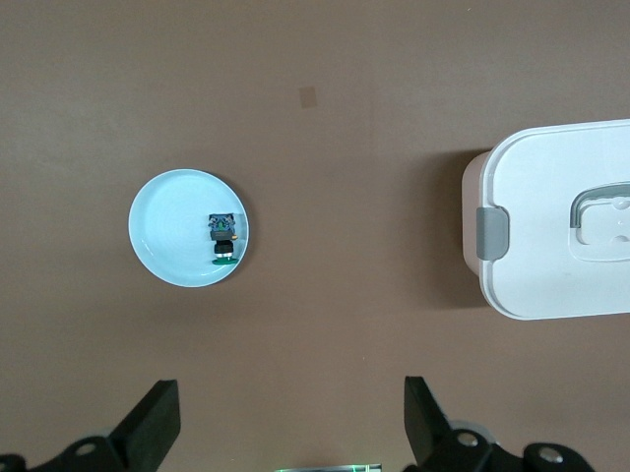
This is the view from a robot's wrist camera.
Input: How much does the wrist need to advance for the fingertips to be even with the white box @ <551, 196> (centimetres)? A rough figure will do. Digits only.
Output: 29
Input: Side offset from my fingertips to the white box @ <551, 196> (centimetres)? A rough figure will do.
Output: 28 to the right
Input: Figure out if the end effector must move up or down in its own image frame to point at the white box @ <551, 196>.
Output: up
